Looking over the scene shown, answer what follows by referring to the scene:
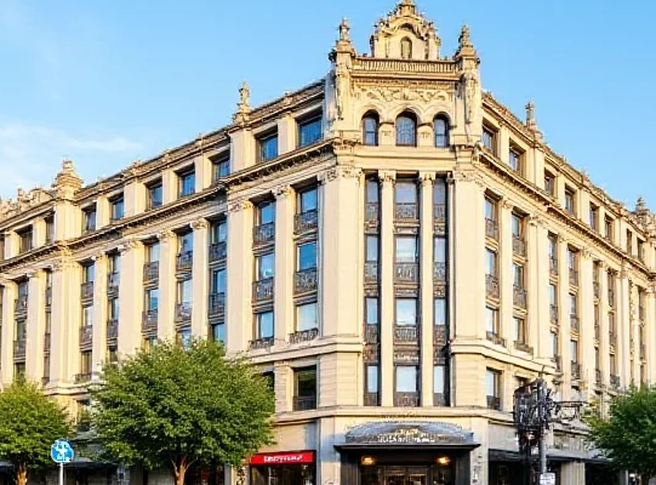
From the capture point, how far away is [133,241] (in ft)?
204

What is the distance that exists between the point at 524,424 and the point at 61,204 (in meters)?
38.3

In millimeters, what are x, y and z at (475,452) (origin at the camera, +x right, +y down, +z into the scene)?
(6834, 9726, 47465)

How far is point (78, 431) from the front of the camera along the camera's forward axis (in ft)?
212

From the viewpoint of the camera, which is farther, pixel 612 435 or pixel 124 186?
pixel 124 186

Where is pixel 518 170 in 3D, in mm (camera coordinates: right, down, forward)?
(10564, -4010, 57274)

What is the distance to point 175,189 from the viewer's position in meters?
60.6

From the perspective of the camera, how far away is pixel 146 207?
62920 mm

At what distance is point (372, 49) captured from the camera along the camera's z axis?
5152cm

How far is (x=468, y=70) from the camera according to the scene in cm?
5004

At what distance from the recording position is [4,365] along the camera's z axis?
72297mm

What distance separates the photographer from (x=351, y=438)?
153 feet

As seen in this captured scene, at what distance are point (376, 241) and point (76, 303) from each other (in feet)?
84.8

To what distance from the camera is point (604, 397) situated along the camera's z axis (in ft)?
215

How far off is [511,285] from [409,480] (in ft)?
37.9

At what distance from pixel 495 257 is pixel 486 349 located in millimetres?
5949

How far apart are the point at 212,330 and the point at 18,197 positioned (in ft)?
83.3

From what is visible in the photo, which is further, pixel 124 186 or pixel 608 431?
pixel 124 186

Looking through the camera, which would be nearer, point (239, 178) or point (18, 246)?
point (239, 178)

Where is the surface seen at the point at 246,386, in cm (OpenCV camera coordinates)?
(-379, 670, 4849)

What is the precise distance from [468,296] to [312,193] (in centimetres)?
961
